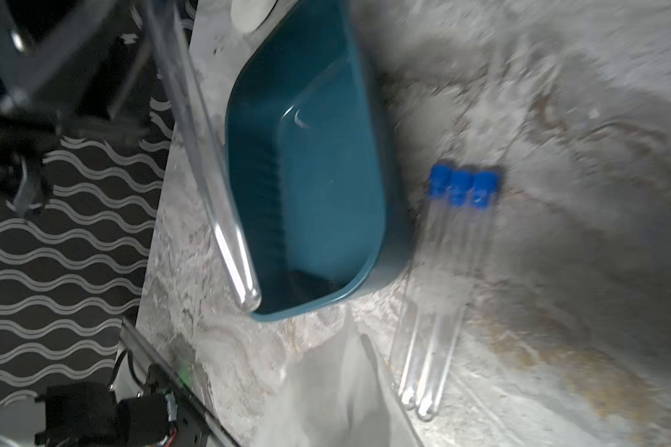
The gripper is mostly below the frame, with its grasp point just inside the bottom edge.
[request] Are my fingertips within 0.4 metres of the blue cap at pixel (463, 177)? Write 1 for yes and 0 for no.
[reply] 1
